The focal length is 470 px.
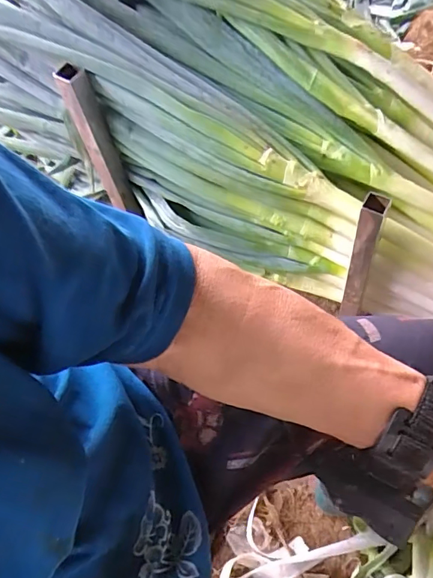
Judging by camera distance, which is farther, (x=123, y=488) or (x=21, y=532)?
(x=123, y=488)

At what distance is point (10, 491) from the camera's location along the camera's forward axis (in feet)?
0.68

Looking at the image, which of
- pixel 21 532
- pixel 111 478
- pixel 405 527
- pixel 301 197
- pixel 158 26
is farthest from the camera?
pixel 158 26

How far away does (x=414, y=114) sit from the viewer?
0.57m

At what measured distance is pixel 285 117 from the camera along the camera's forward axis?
1.858 ft

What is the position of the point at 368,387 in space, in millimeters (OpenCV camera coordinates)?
(91, 59, 261)

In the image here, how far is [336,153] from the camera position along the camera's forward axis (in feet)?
1.81

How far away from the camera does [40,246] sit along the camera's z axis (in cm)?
20.9

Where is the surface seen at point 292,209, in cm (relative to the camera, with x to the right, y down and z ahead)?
(9.3, -8.7, 55.8)

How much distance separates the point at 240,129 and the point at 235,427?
1.056 feet

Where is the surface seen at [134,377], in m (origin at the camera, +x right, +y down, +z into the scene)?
(-0.065, 0.076, 0.393)

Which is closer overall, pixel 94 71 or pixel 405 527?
pixel 405 527

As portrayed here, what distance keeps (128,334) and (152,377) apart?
0.474 ft

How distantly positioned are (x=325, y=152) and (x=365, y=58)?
11.6 centimetres

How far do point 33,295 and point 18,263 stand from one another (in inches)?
0.61

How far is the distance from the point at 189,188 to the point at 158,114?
96mm

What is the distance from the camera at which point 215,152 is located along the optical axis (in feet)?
1.79

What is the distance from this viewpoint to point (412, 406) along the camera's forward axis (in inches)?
10.08

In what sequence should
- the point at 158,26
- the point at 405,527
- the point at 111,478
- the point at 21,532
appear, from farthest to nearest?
1. the point at 158,26
2. the point at 111,478
3. the point at 405,527
4. the point at 21,532

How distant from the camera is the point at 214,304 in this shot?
27.5cm

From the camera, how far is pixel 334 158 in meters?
0.55

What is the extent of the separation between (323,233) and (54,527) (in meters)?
0.44
